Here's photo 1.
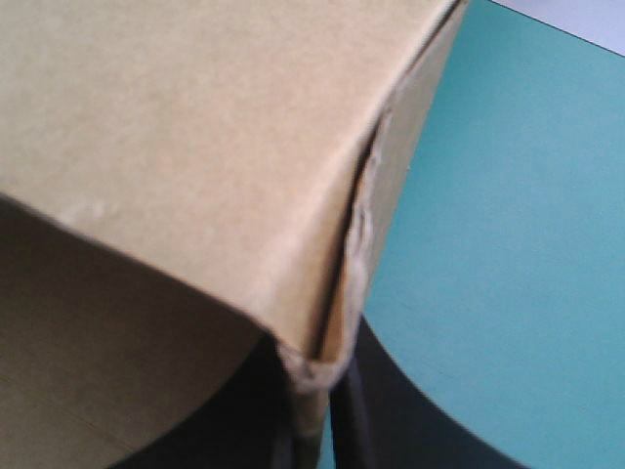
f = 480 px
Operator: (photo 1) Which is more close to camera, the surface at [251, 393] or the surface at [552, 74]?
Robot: That would be the surface at [251, 393].
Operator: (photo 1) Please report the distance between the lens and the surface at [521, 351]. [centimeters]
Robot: That's 25.9 cm.
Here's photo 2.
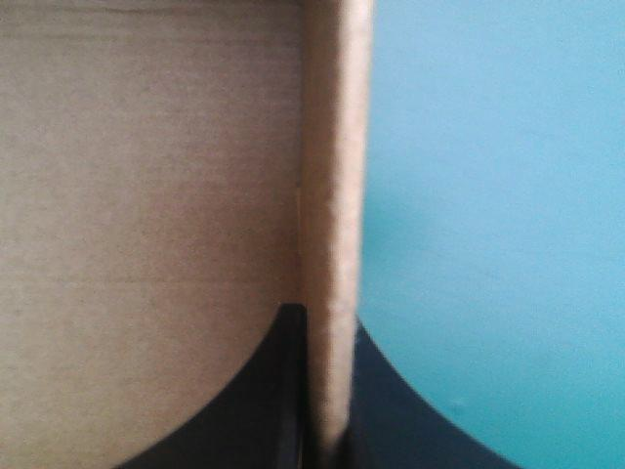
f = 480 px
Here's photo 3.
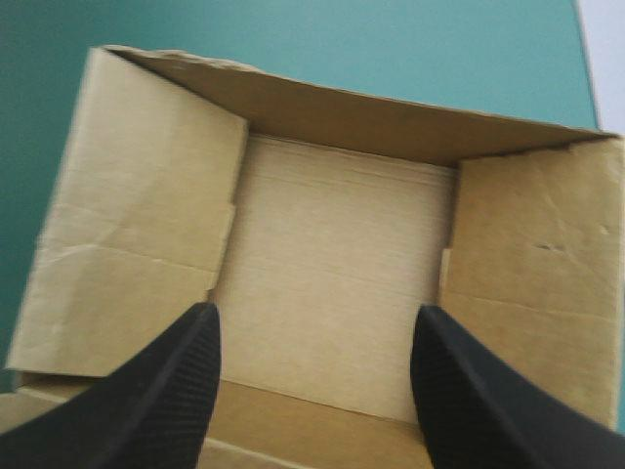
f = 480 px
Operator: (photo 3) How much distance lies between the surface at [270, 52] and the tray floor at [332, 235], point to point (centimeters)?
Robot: Around 15.2 cm, point to point.
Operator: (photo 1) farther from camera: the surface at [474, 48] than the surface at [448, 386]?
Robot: yes
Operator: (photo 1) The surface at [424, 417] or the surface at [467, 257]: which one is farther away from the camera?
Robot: It's the surface at [467, 257].
